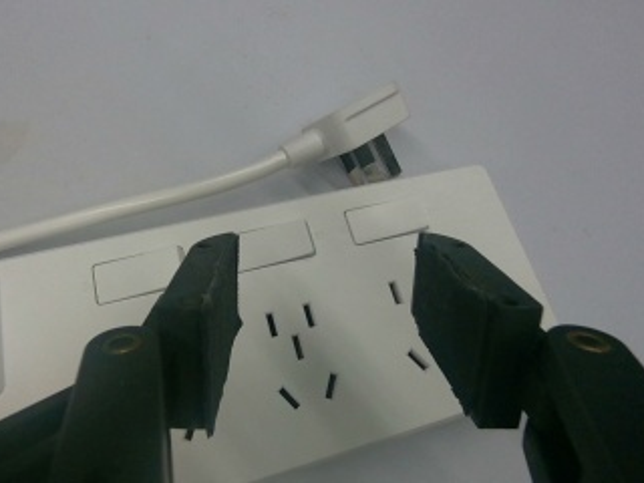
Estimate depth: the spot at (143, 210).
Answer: 15.5 cm.
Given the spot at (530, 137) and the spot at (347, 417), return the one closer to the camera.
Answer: The spot at (347, 417).
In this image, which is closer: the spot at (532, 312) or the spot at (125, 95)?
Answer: The spot at (532, 312).
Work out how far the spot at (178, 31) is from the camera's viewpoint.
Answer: 20.7 cm.
